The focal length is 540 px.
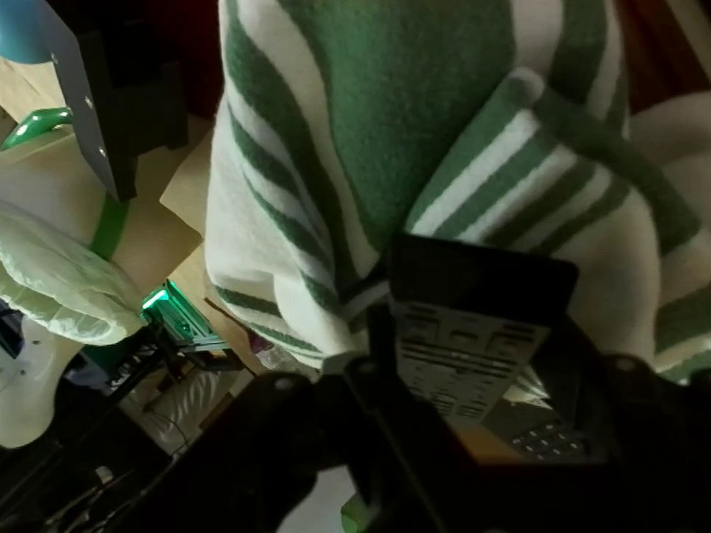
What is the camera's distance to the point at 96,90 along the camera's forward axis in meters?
0.251

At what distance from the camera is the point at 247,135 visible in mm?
153

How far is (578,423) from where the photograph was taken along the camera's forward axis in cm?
13.6

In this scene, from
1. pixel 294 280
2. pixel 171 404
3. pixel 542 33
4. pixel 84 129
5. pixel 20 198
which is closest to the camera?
pixel 542 33

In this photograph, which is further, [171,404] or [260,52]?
[171,404]

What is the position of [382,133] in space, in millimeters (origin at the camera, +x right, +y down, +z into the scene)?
(7, -35, 142)

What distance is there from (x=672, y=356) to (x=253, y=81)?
147mm

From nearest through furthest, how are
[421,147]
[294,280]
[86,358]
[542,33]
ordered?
[542,33] → [421,147] → [294,280] → [86,358]

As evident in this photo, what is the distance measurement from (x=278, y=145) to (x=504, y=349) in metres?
0.085

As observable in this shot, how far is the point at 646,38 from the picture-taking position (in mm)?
168

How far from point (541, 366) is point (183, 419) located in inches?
90.35

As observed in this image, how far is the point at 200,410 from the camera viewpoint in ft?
7.441

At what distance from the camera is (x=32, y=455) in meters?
1.265

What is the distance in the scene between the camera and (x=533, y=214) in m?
0.134

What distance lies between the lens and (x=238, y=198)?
0.189 meters

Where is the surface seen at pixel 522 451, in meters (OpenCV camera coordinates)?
(0.091, 0.101, 0.293)

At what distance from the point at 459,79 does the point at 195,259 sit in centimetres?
73.9

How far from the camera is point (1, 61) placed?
0.744m

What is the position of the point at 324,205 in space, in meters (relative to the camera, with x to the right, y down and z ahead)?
(-0.009, -0.019, 0.166)

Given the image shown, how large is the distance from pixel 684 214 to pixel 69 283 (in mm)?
435

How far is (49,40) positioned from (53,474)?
1.297m

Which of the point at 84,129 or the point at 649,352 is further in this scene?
the point at 84,129

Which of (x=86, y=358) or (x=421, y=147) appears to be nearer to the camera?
(x=421, y=147)
